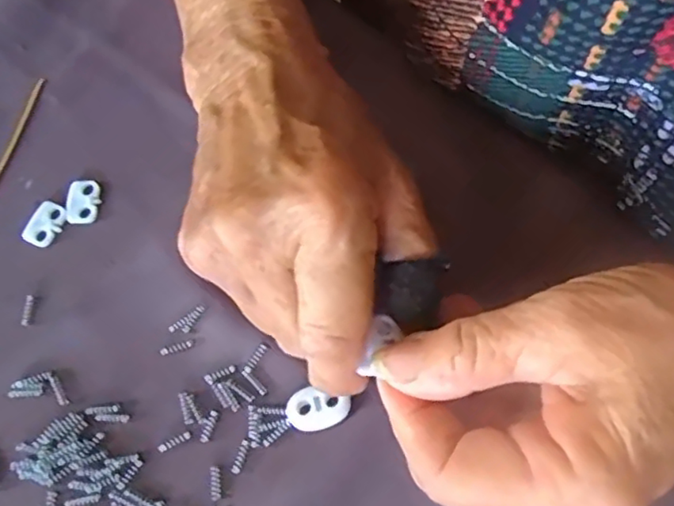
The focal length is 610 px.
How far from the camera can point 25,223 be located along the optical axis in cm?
24.7

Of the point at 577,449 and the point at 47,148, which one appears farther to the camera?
the point at 47,148

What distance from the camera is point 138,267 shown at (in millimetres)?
242

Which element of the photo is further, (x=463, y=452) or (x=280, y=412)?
(x=280, y=412)

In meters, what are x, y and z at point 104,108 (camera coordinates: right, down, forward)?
(-0.103, -0.064, 0.268)

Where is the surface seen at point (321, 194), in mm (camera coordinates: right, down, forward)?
(-4, -16, 164)

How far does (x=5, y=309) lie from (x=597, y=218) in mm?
234

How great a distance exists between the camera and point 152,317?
23.5 centimetres

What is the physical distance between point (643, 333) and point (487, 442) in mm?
51

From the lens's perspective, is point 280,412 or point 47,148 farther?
point 47,148

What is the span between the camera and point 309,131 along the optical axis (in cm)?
17.8

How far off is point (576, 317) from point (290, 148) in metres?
0.09

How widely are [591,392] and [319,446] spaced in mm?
94

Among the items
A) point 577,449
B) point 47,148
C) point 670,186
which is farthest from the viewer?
point 47,148

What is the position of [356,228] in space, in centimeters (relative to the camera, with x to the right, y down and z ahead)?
(0.5, -0.7, 16.9)

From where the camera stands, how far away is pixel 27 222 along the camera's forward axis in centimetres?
24.6

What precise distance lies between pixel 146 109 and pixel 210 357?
0.12 m

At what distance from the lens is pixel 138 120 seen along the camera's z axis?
0.874 feet

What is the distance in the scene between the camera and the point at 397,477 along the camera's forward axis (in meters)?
0.21

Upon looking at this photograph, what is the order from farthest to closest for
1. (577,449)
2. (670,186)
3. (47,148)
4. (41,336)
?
(47,148), (41,336), (670,186), (577,449)

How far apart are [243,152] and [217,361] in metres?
0.09

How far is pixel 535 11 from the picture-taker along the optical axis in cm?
19.1

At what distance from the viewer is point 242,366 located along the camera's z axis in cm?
22.6
